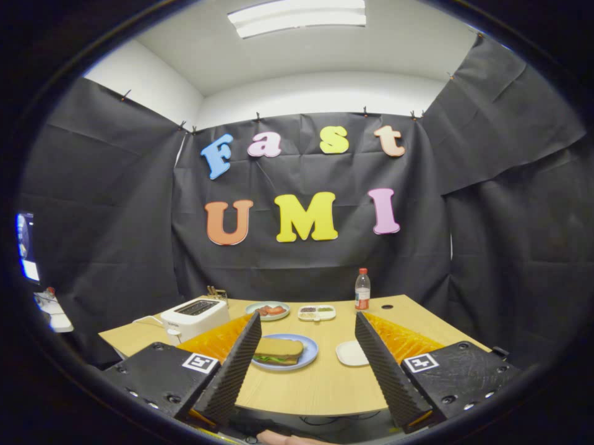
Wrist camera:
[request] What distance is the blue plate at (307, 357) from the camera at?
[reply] approx. 0.409 metres
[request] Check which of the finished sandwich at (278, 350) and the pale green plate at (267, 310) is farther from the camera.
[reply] the pale green plate
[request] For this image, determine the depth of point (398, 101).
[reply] approx. 1.439 metres
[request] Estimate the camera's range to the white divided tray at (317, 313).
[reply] approx. 0.746 metres
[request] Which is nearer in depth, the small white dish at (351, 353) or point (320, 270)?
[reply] the small white dish at (351, 353)
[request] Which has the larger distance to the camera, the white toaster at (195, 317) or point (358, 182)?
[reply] point (358, 182)
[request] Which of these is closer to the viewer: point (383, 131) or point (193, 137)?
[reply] point (383, 131)
